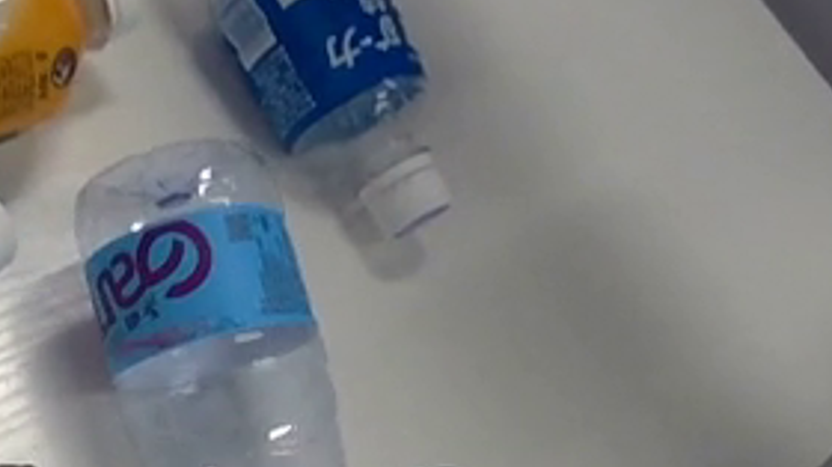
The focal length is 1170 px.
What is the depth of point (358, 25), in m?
0.415
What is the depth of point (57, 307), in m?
0.376
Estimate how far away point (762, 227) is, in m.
0.563
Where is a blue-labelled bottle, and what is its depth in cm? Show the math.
Pixel: (215, 358)
Endpoints: (139, 444), (330, 388)
Apparent span = sqrt((330 - 139)^2 + (444 - 388)^2) = 199 px
Real span ≈ 6.0 cm
Distance from the camera = focal length * real span / apparent span = 1170 * 6.0 / 199 = 35.3 cm
